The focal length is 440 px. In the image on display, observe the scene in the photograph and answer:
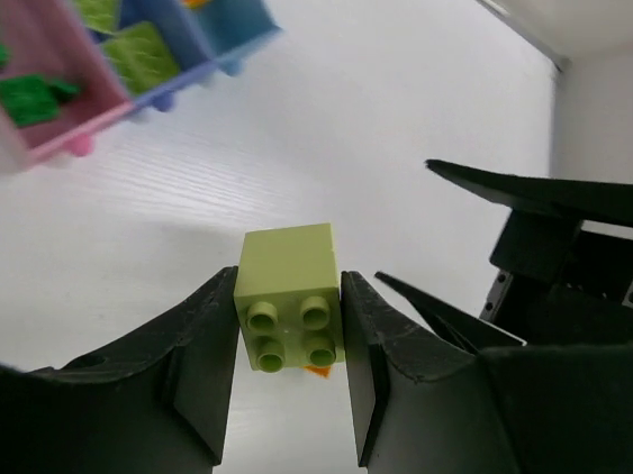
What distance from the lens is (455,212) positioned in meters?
0.640

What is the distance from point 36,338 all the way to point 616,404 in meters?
0.382

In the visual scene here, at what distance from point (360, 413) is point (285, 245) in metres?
0.067

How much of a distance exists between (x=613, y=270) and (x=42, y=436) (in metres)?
0.261

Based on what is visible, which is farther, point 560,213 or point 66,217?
point 66,217

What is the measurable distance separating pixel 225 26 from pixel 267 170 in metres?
0.142

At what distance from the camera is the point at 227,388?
12.2 cm

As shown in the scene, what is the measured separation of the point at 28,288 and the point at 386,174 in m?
0.398

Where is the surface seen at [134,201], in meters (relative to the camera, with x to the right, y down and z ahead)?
(-0.155, -0.030, 0.370)

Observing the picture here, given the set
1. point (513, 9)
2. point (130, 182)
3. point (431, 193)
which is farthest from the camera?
point (513, 9)

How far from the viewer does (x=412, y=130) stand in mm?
583

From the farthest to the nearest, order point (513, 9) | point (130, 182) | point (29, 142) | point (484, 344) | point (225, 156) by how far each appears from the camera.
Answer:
point (513, 9) > point (225, 156) > point (130, 182) > point (29, 142) > point (484, 344)

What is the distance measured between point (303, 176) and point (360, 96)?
0.440 feet

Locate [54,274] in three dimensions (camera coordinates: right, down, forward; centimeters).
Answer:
(-20.3, 2.9, 33.4)

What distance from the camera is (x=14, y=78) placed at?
30.9cm

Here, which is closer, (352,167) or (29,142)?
(29,142)

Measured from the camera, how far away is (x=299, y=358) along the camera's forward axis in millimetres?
139

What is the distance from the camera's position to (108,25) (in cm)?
33.3

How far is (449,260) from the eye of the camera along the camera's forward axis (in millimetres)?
628

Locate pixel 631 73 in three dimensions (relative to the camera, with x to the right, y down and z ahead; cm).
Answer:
(56.2, -29.2, 78.6)

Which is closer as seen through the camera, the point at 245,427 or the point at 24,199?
the point at 24,199

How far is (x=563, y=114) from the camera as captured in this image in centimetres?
85.1

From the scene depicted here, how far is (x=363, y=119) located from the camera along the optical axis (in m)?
0.531
